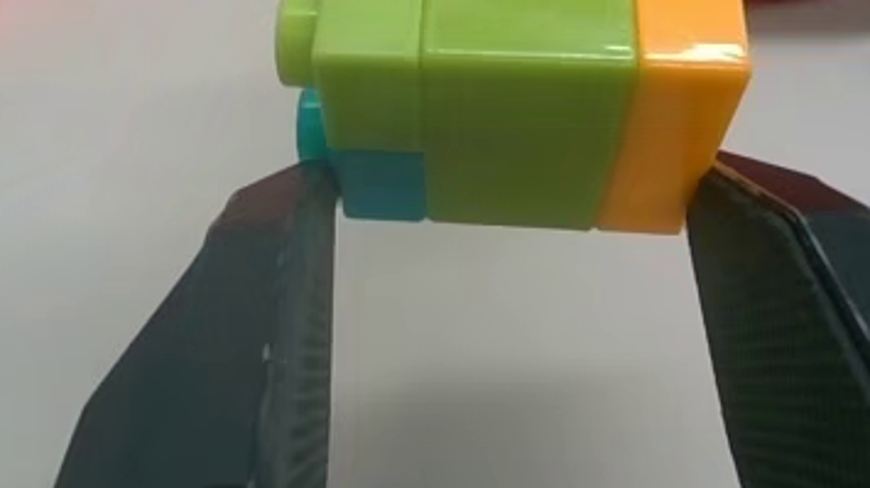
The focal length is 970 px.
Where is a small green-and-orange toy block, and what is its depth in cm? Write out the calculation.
Pixel: (515, 45)
Edges: (281, 14), (744, 34)
Size in pixels = sqrt((744 - 281)**2 + (34 - 14)**2) = 463 px
Physical size ~ 4.2 cm
Depth = focal length * physical size / size in pixels = 970 * 4.2 / 463 = 8.8 cm
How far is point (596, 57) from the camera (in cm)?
8.2
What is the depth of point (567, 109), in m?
0.086
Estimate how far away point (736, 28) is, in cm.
8.4
